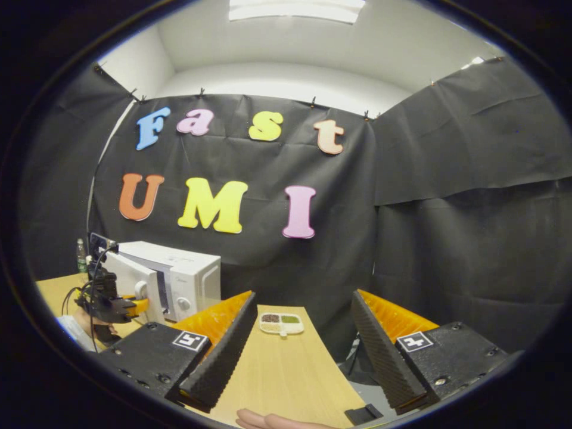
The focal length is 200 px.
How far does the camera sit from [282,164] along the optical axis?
1033 millimetres

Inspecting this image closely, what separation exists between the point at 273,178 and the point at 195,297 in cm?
76.7

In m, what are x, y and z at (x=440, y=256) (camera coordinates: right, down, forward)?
(0.591, 0.182, 0.540)

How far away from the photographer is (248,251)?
3.030 feet

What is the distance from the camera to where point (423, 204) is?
0.67 m

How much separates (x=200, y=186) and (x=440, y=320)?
134.7 centimetres

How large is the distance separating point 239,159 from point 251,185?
18.7cm

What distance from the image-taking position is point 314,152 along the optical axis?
3.459 feet

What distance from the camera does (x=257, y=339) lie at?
48.5 cm

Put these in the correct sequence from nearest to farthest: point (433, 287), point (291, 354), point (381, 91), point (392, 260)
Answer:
1. point (291, 354)
2. point (433, 287)
3. point (392, 260)
4. point (381, 91)

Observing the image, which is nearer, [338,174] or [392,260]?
[392,260]

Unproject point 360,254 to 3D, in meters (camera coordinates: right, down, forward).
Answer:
(0.396, 0.240, 0.940)

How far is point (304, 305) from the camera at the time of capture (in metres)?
0.90

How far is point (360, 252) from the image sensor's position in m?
0.94

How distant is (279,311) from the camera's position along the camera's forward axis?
2.368ft

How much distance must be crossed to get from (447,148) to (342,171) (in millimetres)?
595

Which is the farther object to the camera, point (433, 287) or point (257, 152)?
point (257, 152)

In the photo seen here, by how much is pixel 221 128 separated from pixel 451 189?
50.29 inches

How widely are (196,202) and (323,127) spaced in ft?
3.00

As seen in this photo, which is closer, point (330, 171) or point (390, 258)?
point (390, 258)

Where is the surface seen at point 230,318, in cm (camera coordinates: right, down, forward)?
(-3.9, 7.9, 10.8)

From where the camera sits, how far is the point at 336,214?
1004 mm

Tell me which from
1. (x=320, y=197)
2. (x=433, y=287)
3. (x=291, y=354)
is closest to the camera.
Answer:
(x=291, y=354)
